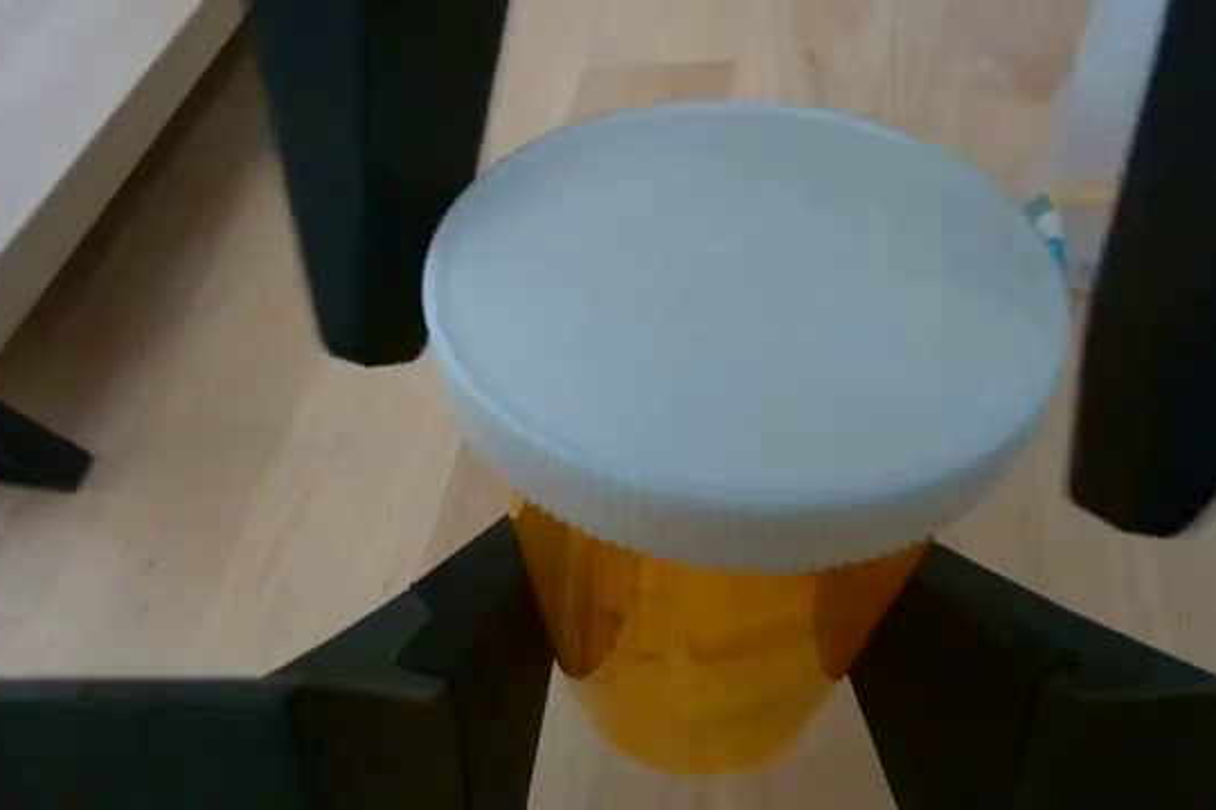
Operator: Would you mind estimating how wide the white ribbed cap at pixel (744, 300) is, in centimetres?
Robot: Something like 4.0 centimetres.
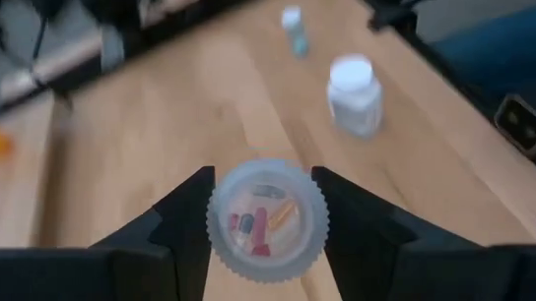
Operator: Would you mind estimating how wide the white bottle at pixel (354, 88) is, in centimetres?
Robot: Something like 4.9 centimetres.
